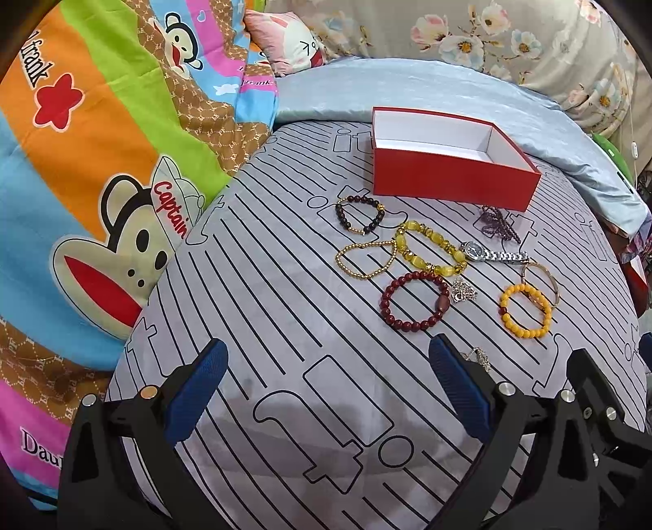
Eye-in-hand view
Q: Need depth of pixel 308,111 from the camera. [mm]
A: The depth is 459 mm.
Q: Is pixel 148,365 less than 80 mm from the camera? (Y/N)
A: N
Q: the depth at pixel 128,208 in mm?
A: 208 mm, roughly.
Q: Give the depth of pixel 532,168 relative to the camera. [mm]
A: Depth: 234 mm.
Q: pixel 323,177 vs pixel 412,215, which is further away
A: Pixel 323,177 sits farther back.
